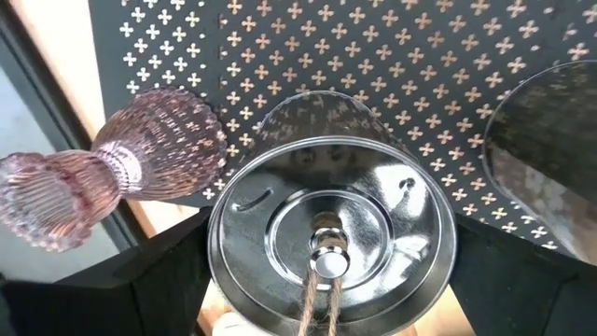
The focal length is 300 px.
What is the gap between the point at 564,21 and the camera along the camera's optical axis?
0.450 ft

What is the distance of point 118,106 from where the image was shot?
0.620ft

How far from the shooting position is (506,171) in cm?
13.9

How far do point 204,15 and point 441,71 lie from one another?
0.128m

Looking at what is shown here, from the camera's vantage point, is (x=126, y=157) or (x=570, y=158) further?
(x=126, y=157)

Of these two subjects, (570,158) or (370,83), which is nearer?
(570,158)

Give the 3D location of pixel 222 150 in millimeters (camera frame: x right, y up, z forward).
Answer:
(-48, 12, 183)

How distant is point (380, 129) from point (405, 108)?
0.234 feet

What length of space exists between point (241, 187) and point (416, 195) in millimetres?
50

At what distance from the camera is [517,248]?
0.072 meters

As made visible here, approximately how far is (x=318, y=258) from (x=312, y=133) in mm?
33

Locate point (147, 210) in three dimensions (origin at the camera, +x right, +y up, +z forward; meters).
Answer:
(-0.196, -0.050, 0.384)

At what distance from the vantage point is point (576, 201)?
0.307ft

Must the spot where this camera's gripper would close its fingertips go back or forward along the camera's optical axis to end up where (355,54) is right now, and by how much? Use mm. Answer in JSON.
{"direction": "forward", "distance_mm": 47}

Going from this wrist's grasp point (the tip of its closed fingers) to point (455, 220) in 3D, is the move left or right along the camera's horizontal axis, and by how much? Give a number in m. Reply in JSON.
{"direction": "right", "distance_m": 0.035}

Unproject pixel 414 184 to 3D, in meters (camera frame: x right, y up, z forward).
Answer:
(0.032, -0.004, 0.085)

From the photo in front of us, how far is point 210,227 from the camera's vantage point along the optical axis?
0.292ft

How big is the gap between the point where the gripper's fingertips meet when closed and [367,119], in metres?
0.040

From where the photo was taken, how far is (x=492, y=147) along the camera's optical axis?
15.2 centimetres

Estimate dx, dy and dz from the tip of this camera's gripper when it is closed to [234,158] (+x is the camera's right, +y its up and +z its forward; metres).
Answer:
(-0.051, 0.027, 0.078)

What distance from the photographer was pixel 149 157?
143 mm

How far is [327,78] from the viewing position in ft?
0.534

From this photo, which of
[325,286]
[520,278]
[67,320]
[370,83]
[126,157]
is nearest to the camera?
[67,320]

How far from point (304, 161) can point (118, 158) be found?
0.313ft

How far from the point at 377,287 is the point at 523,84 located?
0.128 metres

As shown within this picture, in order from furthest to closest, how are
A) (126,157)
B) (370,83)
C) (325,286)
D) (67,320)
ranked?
(370,83) > (126,157) > (325,286) > (67,320)
